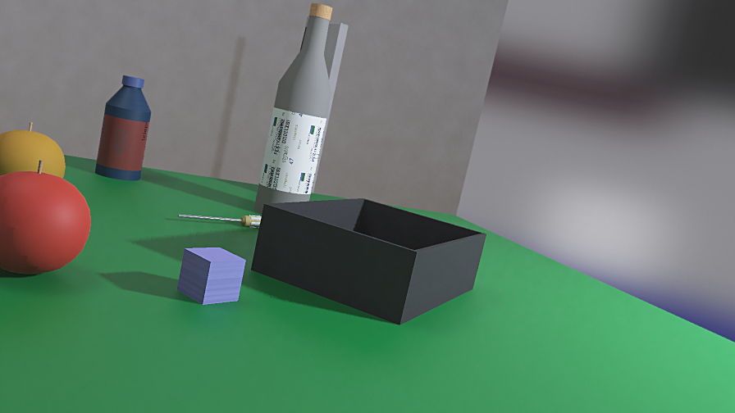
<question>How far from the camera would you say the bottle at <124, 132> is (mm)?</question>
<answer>The estimated depth of the bottle at <124, 132> from the camera is 952 millimetres.</answer>
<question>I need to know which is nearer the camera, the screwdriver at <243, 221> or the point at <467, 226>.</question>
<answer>Of the screwdriver at <243, 221> and the point at <467, 226>, the shallower in depth is the screwdriver at <243, 221>.</answer>
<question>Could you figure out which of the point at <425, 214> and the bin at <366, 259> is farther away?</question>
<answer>When the point at <425, 214> and the bin at <366, 259> are compared by camera distance, the farther is the point at <425, 214>.</answer>
